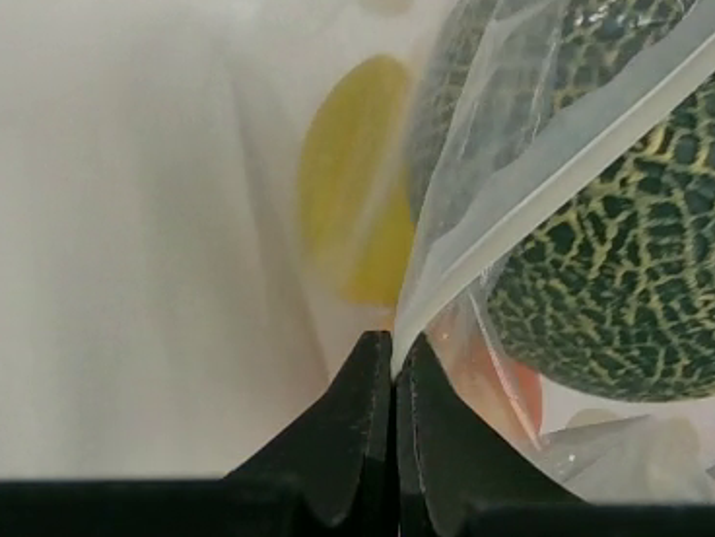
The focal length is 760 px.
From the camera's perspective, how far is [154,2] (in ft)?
1.046

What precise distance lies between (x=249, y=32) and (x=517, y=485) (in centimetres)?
34.0

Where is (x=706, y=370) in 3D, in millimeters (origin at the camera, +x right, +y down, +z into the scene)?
(71, 21, 151)

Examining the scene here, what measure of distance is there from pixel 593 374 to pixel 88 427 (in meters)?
0.174

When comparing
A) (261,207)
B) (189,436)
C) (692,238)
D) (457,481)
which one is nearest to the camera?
(457,481)

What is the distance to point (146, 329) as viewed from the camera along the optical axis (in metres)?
0.279

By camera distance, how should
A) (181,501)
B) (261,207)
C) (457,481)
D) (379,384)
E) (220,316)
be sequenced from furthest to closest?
(261,207)
(220,316)
(379,384)
(457,481)
(181,501)

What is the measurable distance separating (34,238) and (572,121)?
0.196 metres

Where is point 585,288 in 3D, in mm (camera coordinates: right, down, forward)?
(45, 4, 147)

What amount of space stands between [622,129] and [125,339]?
199 mm

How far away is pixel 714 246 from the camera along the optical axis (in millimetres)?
138

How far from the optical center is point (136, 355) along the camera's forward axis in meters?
0.275

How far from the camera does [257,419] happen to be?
299mm

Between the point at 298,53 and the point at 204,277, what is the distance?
12.7 centimetres

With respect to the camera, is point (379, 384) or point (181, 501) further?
point (379, 384)

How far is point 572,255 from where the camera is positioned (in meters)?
0.145

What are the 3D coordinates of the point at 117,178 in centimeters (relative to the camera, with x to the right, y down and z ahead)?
(-9.0, -3.4, 28.8)

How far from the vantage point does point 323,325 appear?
1.069 ft

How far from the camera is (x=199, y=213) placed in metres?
0.306

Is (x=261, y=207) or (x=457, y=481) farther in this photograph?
(x=261, y=207)

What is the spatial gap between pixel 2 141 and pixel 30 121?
0.042 ft

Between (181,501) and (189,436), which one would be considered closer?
(181,501)

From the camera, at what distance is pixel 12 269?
25.5cm
